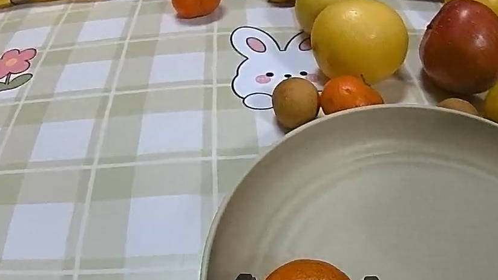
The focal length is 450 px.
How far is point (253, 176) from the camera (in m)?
0.19
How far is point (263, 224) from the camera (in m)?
0.19
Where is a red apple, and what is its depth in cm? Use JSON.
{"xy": [466, 52], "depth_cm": 25.1}
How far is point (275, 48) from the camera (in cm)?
30.4
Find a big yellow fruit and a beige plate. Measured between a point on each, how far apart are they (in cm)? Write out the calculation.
Big yellow fruit: pixel (359, 38), depth: about 24.6 cm
Beige plate: pixel (440, 202), depth: about 21.5 cm
Offset in the image plane: about 9.8 cm
Depth offset = 24.6 - 21.5 = 3.1 cm
Total distance = sqrt(offset in the image plane^2 + depth offset^2) = sqrt(9.8^2 + 3.1^2) = 10.3 cm
